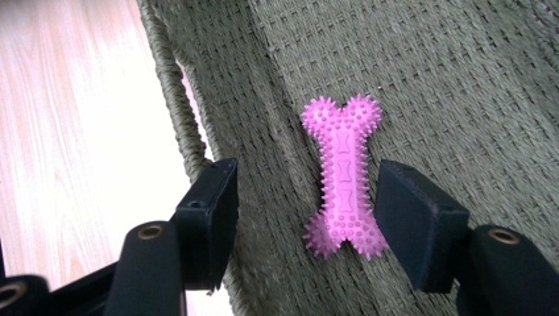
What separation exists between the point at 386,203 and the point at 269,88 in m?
0.178

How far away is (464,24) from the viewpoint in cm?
23.5

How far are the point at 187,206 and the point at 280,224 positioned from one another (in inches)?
6.40

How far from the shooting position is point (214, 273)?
74 millimetres

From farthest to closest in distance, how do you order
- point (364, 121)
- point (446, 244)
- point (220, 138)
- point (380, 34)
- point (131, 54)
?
point (131, 54) → point (380, 34) → point (364, 121) → point (220, 138) → point (446, 244)

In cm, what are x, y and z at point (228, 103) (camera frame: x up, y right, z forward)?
(4.8, -4.4, 25.3)

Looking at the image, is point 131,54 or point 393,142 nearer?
point 393,142

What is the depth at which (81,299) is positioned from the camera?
0.061 metres

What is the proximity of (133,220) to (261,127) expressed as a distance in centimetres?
14.1

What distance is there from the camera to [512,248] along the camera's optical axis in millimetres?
61

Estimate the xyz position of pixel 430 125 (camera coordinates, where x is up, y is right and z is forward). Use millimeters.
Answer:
(25, 120, 225)

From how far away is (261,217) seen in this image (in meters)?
0.226

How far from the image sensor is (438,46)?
0.235 metres

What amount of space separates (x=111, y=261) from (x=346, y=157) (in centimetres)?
21.9

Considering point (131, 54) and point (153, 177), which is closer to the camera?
point (153, 177)

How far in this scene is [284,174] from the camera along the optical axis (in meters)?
0.234

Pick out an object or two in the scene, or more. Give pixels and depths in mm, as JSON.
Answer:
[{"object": "pink spiky rubber bone", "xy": [342, 178], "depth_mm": 203}]

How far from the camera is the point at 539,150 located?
212mm
